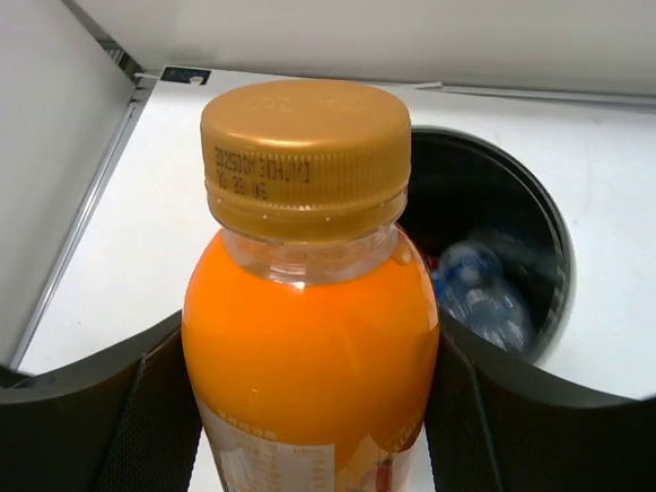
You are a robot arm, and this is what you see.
What's the distance to the point at (40, 326) from the camera position?
Maybe 74.8 centimeters.

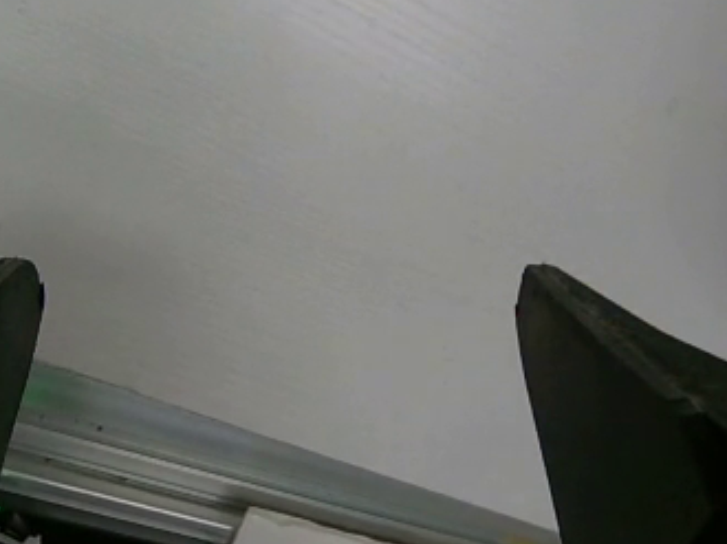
What's the distance to the point at (172, 73) from the camera position?
Maybe 31.9 centimeters.

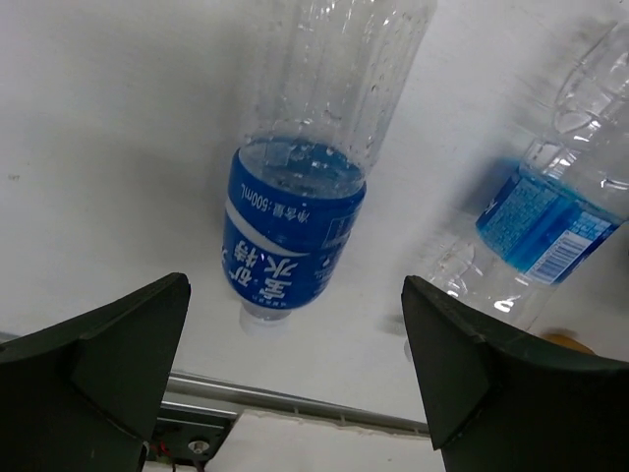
What's the distance to the point at (367, 388) from the camera position?
Maybe 35.6 centimeters.

